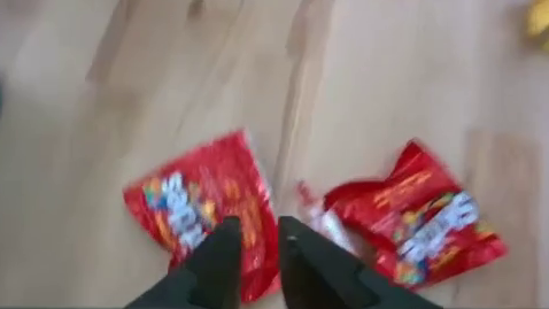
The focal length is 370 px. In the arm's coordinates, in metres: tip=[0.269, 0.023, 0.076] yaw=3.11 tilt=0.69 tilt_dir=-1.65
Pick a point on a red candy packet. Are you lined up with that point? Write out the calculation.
Red candy packet: pixel (410, 210)
Spot straight below the gripper: (241, 259)
Offset right in the image ≈ 0.081 m
Offset up in the image ≈ 0.021 m
Image right, in the arm's axes = (cos(yaw), sin(yaw)) = (cos(3.11), sin(3.11)) = (-1.000, 0.032)
Image up, in the arm's axes = (-sin(yaw), cos(yaw)) = (-0.032, -1.000)
Move = offset right × image right + offset up × image up = 0.081 × (-1.000, 0.032) + 0.021 × (-0.032, -1.000) = (-0.082, -0.018) m
Target = tip + move = (0.269, 0.023) + (-0.082, -0.018) = (0.187, 0.005) m
Distance to move = √((-0.082)² + (-0.018)²) = 0.084 m
Lined up (within 0.02 m)? 0.084 ≥ 0.02, so no
